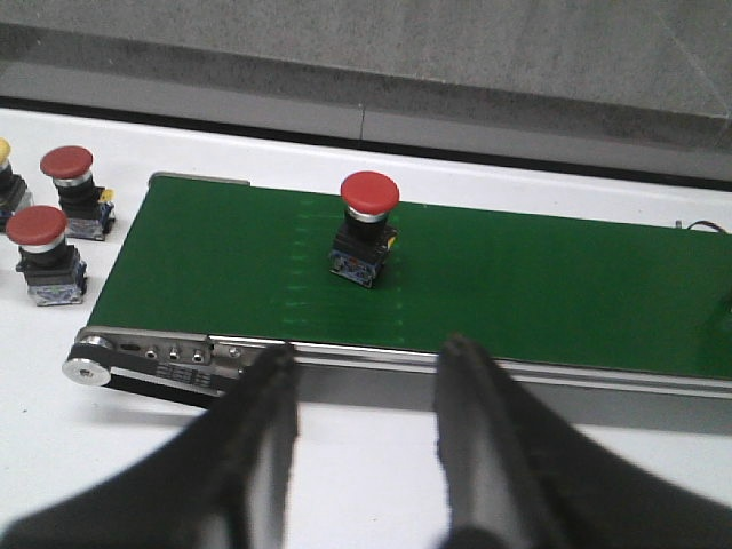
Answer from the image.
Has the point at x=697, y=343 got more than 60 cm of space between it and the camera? No
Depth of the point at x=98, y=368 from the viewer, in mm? 333 mm
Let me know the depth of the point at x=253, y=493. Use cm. 8.3 cm
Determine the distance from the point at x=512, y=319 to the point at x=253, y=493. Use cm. 32.9 cm
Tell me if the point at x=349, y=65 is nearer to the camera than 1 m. Yes
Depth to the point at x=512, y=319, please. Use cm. 39.0 cm
